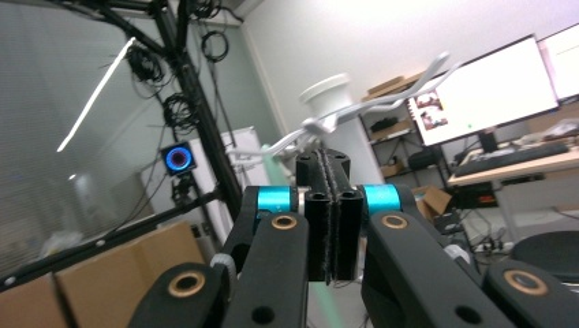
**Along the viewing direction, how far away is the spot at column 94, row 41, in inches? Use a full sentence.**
From where the picture was taken, the spot at column 94, row 41 is about 105.9 inches away.

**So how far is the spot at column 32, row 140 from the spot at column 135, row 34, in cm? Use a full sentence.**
The real-world distance between the spot at column 32, row 140 and the spot at column 135, row 34 is approximately 154.9 centimeters.

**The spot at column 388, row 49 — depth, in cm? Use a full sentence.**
Seen from the camera, the spot at column 388, row 49 lies at a depth of 280.1 centimeters.

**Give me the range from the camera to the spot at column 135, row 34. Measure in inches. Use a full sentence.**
Measured from the camera, the spot at column 135, row 34 is 52.9 inches away.

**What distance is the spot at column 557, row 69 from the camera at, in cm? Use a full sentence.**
The z-distance from the camera to the spot at column 557, row 69 is 131.4 centimeters.

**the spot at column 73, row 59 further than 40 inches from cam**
Yes

